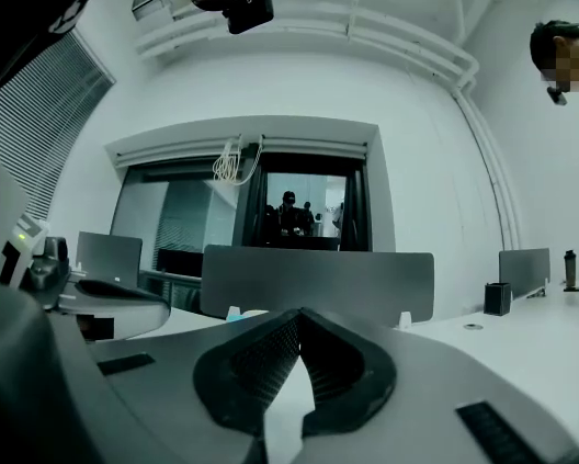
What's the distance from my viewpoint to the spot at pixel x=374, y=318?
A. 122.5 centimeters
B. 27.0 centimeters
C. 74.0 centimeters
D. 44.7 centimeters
D. 44.7 centimeters
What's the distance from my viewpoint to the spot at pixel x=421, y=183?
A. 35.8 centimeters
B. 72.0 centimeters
B. 72.0 centimeters
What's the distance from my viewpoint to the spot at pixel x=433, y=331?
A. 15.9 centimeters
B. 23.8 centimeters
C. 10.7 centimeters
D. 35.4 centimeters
D. 35.4 centimeters
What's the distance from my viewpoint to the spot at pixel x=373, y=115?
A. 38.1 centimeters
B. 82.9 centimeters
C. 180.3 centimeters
B. 82.9 centimeters
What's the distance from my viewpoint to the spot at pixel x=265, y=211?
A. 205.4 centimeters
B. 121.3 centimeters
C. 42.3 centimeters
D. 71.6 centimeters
B. 121.3 centimeters
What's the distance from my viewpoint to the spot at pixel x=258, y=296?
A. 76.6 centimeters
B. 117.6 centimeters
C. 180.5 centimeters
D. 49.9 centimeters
D. 49.9 centimeters
